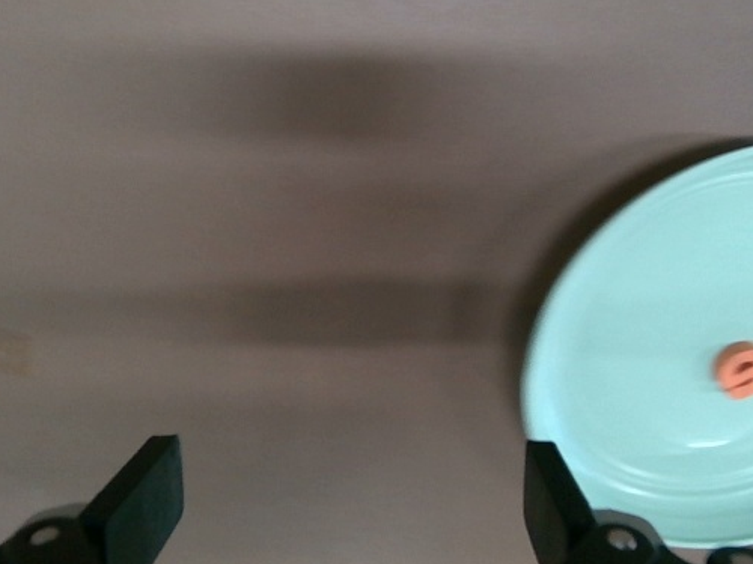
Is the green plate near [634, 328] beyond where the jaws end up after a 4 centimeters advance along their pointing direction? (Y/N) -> Y
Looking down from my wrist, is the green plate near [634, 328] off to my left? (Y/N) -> N
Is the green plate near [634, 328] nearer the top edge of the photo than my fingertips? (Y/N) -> Y
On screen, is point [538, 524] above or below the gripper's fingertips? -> below
